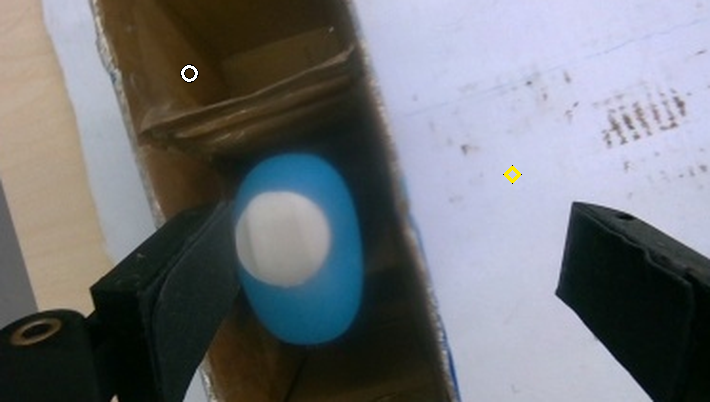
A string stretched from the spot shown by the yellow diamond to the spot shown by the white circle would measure 249 millimetres.
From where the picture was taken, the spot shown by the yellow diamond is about 333 millimetres away.
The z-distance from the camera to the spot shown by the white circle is 249 millimetres.
